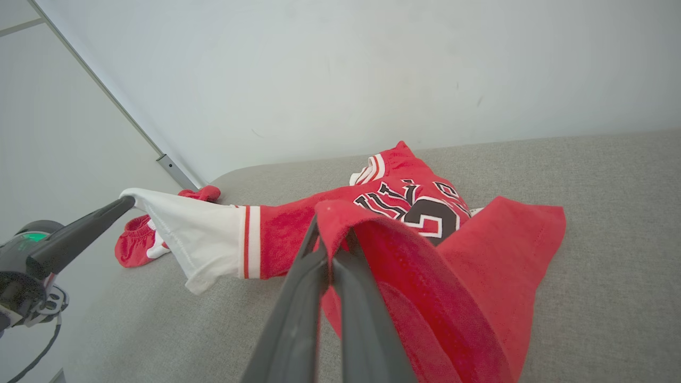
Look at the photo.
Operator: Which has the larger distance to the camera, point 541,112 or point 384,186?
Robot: point 541,112
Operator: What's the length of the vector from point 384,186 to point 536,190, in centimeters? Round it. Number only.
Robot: 15
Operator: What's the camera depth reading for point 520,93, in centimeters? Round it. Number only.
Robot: 41
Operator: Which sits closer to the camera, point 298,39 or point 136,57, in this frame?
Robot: point 298,39
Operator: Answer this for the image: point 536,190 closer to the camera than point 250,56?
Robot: Yes.
